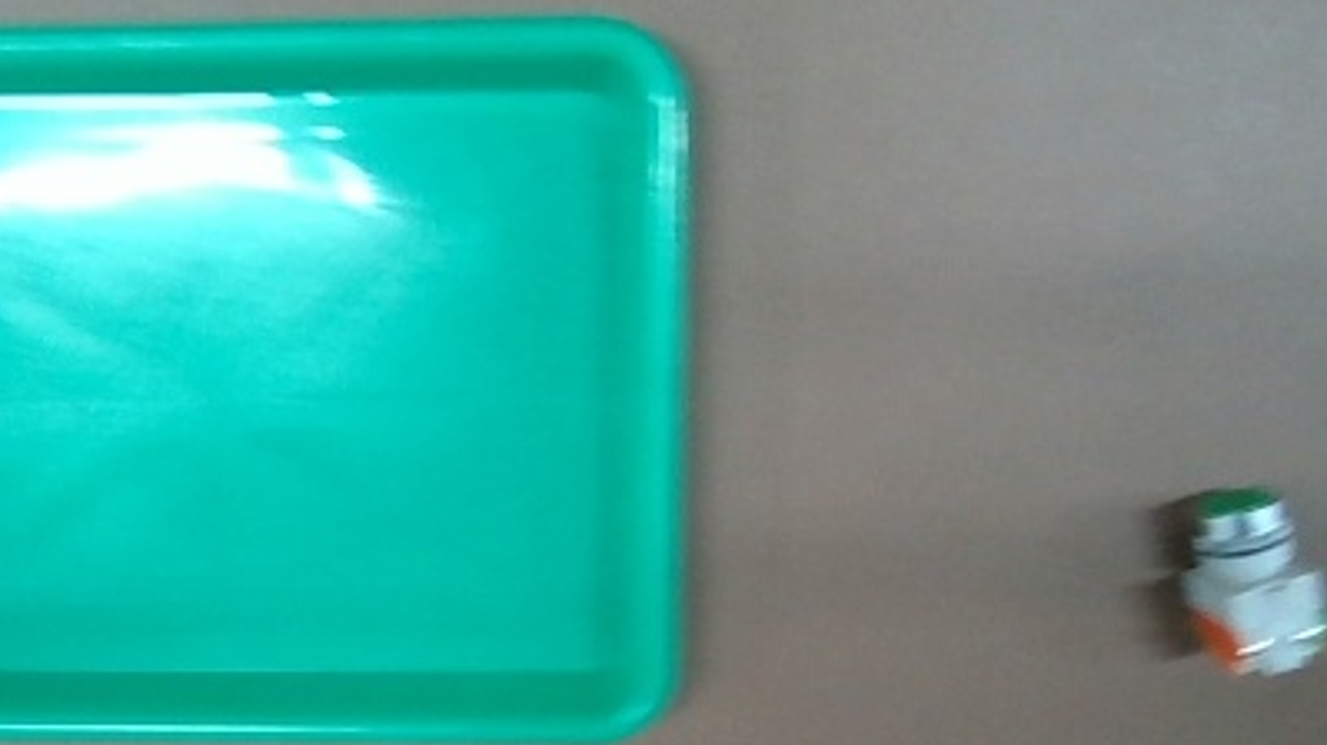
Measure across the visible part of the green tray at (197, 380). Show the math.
Actual size: about 24.9 cm
Edge pixels: (181, 28), (181, 736)
Size in the image = 736 - 28 = 708 px
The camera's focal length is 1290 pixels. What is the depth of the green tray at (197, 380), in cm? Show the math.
Depth = focal length * actual size / size in the image = 1290 * 24.9 / 708 = 45.4 cm
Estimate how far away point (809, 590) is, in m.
0.491
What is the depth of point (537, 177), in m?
0.451
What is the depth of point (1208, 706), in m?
0.501
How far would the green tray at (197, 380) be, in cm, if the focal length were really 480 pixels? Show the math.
Depth = focal length * actual size / size in the image = 480 * 24.9 / 708 = 16.9 cm
